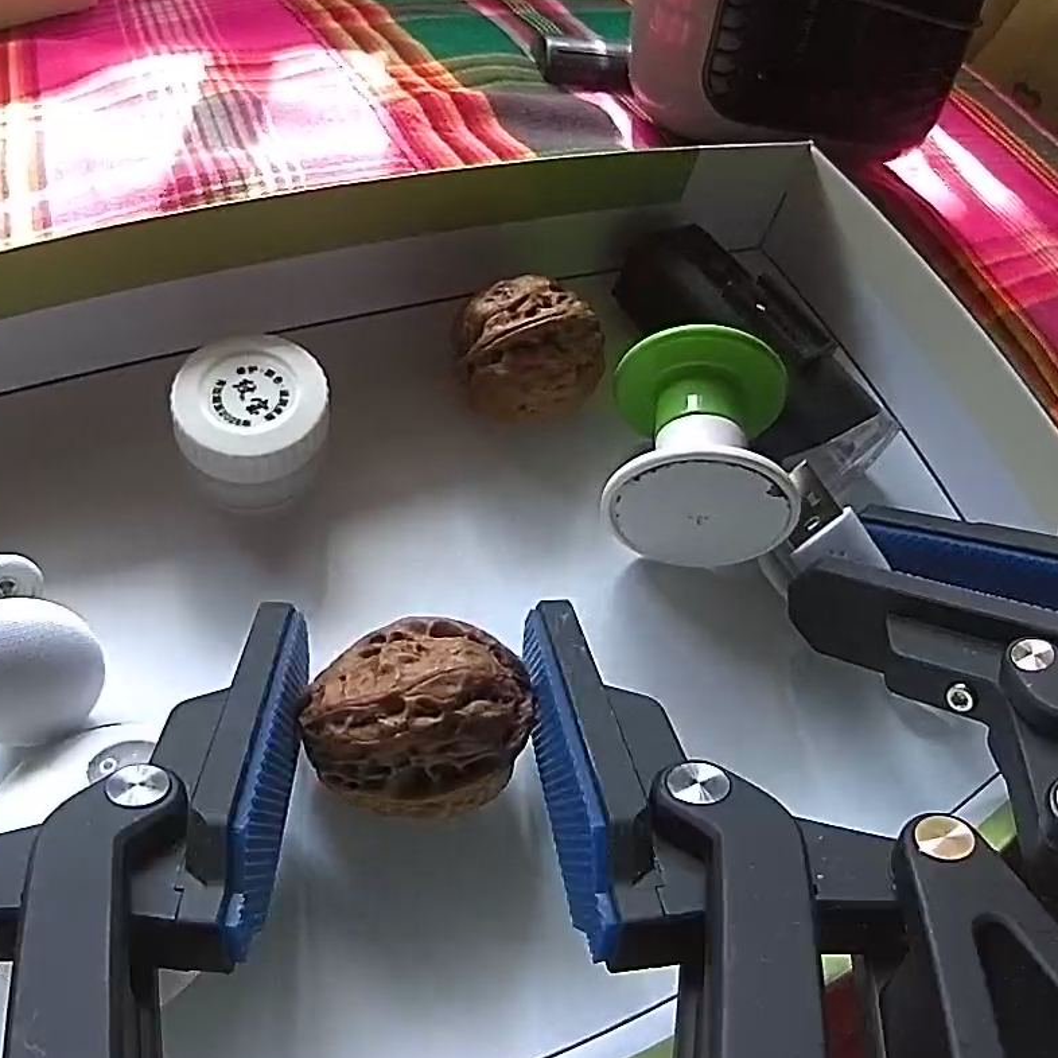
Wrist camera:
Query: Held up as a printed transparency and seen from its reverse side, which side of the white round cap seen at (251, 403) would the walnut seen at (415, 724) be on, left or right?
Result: Left.
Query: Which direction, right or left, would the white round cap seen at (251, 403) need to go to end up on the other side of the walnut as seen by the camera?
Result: Right.
